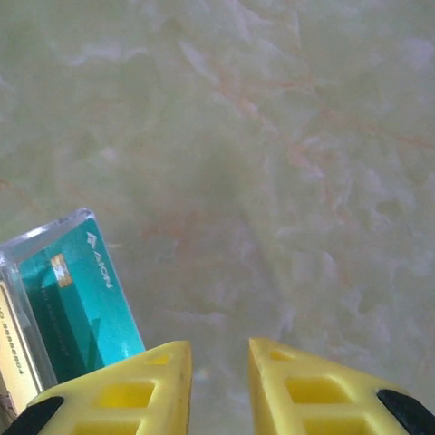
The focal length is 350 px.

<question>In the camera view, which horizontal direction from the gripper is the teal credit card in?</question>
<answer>Left</answer>
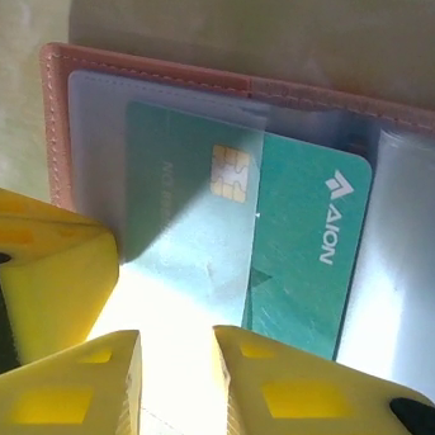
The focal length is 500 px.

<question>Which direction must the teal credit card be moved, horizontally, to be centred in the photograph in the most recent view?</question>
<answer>Left</answer>
